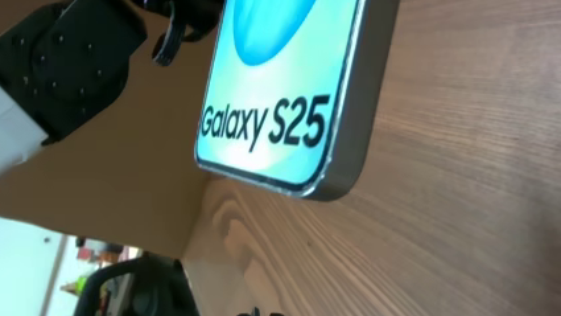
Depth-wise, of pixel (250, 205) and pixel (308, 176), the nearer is pixel (308, 176).
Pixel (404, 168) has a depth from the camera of 391 mm.
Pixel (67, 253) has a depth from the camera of 2048 mm.
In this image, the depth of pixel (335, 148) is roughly 67 mm.
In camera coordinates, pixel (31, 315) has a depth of 1976 mm.
